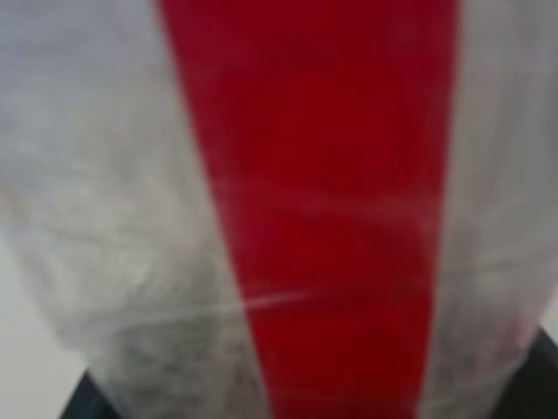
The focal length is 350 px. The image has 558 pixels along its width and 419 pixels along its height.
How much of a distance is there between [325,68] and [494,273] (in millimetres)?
112

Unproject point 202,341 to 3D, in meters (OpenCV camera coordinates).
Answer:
(-0.027, 0.047, 0.121)

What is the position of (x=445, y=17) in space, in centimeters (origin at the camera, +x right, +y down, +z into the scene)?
(6.9, -8.1, 14.2)

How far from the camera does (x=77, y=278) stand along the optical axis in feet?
0.518

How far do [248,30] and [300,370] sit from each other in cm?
13.6

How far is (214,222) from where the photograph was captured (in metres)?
0.149

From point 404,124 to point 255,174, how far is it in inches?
2.55

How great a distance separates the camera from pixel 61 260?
0.161 metres

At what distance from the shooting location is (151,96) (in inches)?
6.19

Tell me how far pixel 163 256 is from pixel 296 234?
0.061m

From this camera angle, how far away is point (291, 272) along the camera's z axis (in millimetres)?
137

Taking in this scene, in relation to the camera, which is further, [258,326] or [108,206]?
[108,206]

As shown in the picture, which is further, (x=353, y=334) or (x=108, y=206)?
(x=108, y=206)

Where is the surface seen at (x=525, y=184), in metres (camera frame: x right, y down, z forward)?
(0.111, -0.012, 0.155)

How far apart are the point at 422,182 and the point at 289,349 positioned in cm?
8.6

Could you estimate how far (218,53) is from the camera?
0.480ft

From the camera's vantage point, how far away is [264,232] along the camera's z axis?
5.60 inches

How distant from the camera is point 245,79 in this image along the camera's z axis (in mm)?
145

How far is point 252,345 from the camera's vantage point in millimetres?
123

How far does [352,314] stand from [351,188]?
50 millimetres
